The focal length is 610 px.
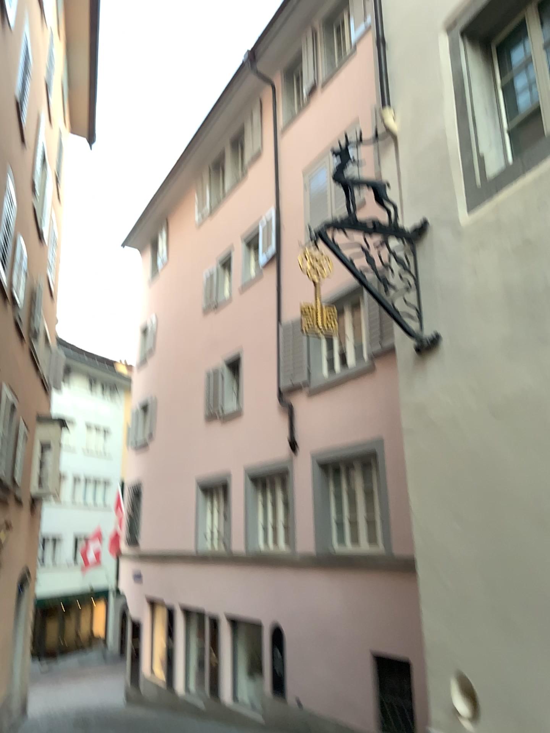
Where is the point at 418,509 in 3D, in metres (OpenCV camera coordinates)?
(1.03, 1.05, 4.42)

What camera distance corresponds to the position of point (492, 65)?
428 centimetres

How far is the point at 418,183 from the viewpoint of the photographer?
4.66m

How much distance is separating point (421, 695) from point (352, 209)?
359 cm

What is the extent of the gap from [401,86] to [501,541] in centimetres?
353

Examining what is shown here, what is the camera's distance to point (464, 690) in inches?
150

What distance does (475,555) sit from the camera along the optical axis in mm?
3818

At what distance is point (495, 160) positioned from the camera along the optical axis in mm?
4090

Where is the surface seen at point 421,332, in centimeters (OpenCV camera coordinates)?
(106, -24, 448)

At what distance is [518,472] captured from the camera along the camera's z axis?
3523mm

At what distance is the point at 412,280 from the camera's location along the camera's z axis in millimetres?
4633

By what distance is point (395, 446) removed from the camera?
4.77 meters

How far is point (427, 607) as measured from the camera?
4238mm

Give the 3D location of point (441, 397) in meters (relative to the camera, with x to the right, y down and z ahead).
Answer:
(1.14, 0.23, 4.24)

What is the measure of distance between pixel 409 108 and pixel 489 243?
1.57 metres
